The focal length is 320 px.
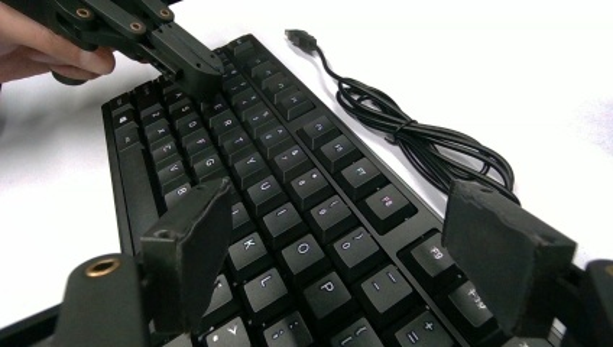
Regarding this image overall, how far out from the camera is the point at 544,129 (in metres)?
0.17

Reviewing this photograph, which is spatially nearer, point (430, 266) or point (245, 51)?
point (430, 266)

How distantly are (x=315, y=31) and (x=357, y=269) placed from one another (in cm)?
22.5

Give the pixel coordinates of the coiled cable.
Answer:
(425, 145)

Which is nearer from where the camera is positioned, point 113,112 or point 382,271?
point 382,271

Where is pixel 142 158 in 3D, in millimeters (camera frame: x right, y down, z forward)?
(-96, -9, 183)

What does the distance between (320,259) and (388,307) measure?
3.0 cm

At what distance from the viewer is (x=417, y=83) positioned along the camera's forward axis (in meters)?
0.21

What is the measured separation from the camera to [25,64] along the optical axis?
0.647ft

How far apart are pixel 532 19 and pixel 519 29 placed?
17mm

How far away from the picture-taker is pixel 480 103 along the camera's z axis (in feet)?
0.61

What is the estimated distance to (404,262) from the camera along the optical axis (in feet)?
0.39

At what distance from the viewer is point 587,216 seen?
13.2 centimetres

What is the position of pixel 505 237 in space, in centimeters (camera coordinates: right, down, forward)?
(4.3, 1.4, 6.7)

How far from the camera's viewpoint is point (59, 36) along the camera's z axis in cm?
16.7

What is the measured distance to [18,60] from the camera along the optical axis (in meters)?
0.19

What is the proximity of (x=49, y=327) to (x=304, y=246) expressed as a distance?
116 millimetres

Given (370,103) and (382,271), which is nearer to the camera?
(382,271)
